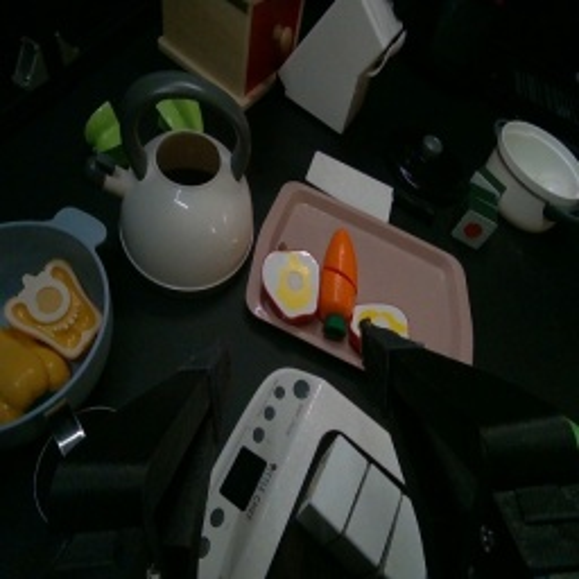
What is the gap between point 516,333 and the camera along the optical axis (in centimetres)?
36.6

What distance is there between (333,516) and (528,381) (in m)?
0.26

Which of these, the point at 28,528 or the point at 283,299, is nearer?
the point at 28,528

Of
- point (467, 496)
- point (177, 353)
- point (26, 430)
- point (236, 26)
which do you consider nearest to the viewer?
point (467, 496)

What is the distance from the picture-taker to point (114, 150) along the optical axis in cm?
31.6

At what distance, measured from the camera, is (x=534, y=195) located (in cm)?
41.5

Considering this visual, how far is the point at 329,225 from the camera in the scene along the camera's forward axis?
375mm

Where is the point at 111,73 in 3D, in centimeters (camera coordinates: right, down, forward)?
(-21.4, -19.6, 42.0)

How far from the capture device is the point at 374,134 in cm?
47.5

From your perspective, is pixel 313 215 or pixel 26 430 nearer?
pixel 26 430

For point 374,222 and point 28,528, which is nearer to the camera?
point 28,528

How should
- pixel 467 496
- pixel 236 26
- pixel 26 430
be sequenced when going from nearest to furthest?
pixel 467 496, pixel 26 430, pixel 236 26

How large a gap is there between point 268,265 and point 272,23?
24.0 centimetres

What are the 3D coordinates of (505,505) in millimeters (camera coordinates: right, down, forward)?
(33, 25, 54)

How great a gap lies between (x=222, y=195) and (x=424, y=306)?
0.691ft

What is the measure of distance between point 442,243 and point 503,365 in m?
0.12

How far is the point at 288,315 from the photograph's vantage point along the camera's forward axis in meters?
0.30

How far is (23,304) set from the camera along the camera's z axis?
0.24m

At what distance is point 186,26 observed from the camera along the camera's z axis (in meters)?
0.42

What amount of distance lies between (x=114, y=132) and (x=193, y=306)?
146 millimetres

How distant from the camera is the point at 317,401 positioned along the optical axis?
23.1 centimetres

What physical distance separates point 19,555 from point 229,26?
0.40m

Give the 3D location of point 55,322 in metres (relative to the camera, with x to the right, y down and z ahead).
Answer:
(-0.161, 0.016, 0.241)
